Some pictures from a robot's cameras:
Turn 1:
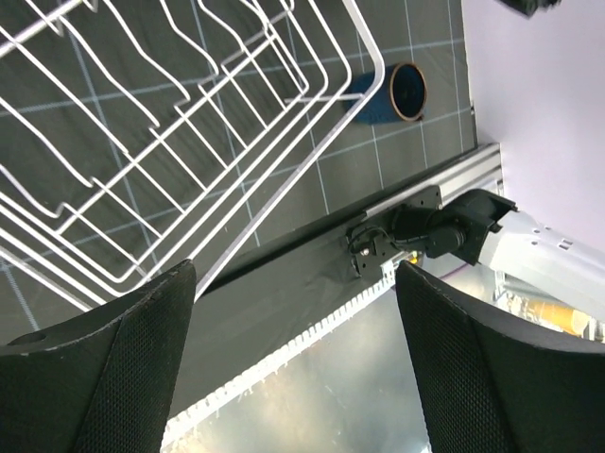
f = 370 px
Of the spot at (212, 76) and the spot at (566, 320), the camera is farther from the spot at (566, 320).
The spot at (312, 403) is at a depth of 19.1 inches.
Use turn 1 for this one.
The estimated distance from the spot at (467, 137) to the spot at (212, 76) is 18.4 inches.
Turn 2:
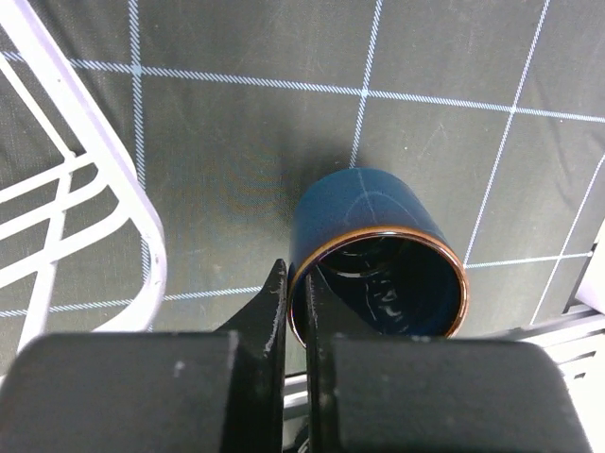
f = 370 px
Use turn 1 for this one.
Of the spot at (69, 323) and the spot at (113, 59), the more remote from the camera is the spot at (113, 59).
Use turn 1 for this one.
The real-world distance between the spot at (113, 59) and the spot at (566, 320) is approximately 33.6 inches.
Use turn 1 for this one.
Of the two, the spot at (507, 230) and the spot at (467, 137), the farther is the spot at (467, 137).
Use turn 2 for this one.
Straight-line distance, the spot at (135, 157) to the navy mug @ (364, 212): 4.0 inches.
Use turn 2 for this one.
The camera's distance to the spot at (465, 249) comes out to 10.1 inches.
